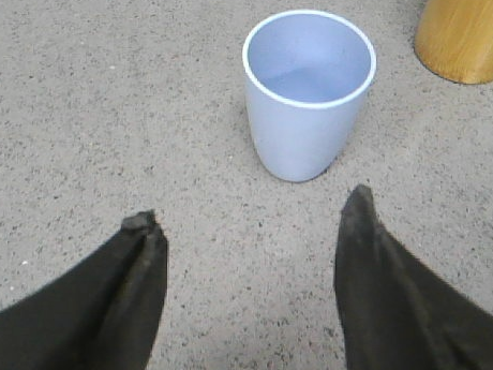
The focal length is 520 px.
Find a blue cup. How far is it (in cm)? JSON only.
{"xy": [309, 59], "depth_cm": 35.4}
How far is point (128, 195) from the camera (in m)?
0.37
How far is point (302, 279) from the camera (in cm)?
33.6
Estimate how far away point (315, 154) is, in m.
0.34
